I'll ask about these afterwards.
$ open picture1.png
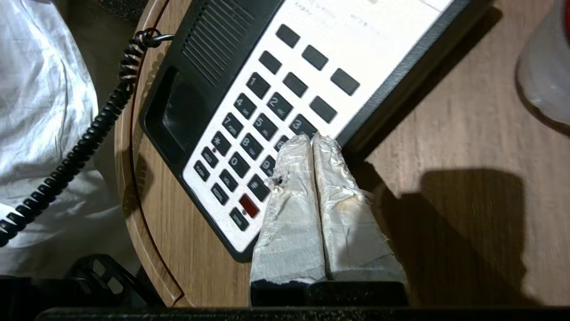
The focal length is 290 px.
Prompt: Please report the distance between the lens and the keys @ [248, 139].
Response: Around 179 millimetres

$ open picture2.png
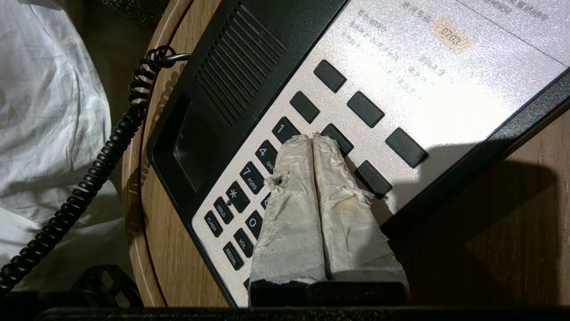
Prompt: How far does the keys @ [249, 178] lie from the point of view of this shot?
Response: Around 156 millimetres

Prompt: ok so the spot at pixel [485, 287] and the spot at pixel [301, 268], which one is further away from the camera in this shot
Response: The spot at pixel [485, 287]

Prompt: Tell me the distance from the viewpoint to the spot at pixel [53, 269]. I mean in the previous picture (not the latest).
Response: Around 446 millimetres

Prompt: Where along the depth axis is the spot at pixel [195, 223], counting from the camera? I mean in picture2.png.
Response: Around 185 millimetres

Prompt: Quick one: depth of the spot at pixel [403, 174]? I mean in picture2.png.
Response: Around 110 millimetres

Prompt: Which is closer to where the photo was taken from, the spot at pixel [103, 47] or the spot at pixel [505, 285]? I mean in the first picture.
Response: The spot at pixel [505, 285]

